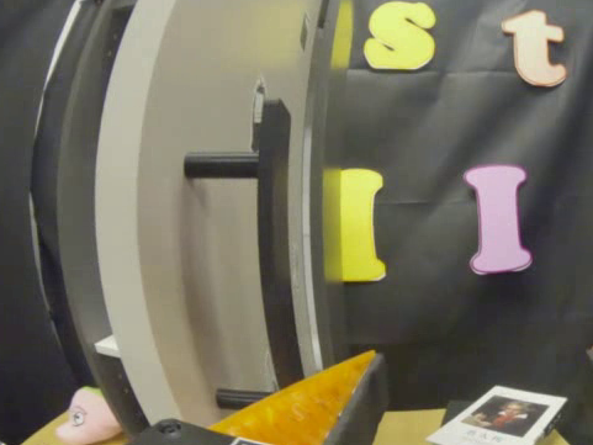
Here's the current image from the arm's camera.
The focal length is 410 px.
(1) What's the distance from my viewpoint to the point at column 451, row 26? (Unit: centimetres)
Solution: approximately 76 centimetres
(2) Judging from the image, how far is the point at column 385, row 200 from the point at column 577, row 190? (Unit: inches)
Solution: approximately 16 inches
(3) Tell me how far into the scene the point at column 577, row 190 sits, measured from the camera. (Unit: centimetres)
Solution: approximately 67 centimetres
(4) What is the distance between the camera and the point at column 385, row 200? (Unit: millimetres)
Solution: approximately 805 millimetres
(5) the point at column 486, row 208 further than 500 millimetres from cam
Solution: yes
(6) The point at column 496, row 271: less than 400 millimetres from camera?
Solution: no
